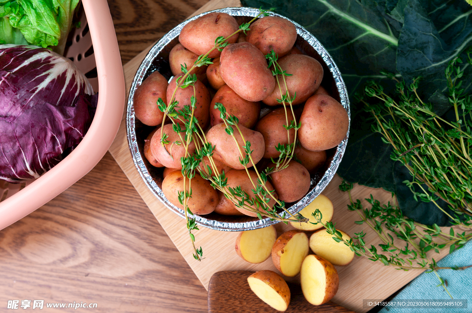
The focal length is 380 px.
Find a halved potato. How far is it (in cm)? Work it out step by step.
Pixel: (290, 252)
Opposite edges: (283, 274), (297, 230)
Size in the image = sqrt((297 - 283)**2 + (274 - 230)**2) = 46 px
Real size ~ 5.0 cm
Depth = focal length * real size / size in the image = 380 * 5.0 / 46 = 41.3 cm
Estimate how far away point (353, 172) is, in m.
0.43
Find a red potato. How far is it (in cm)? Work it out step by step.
Pixel: (297, 78)
Opposite edges: (271, 105), (315, 60)
Size in the image = sqrt((315 - 271)**2 + (105 - 60)**2) = 63 px
Real size ~ 5.6 cm
Depth = focal length * real size / size in the image = 380 * 5.6 / 63 = 33.8 cm
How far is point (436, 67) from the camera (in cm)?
39.3
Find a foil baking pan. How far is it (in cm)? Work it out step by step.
Pixel: (163, 67)
Opposite edges: (128, 139), (349, 103)
Size in the image = sqrt((349 - 128)**2 + (139 - 103)**2) = 224 px
Real size ~ 21.9 cm
Depth = focal length * real size / size in the image = 380 * 21.9 / 224 = 37.2 cm
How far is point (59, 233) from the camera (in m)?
0.46
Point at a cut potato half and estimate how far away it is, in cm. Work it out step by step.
Pixel: (318, 280)
Opposite edges: (314, 254), (322, 304)
Size in the image = sqrt((322 - 314)**2 + (304 - 254)**2) = 51 px
Real size ~ 5.3 cm
Depth = focal length * real size / size in the image = 380 * 5.3 / 51 = 39.5 cm
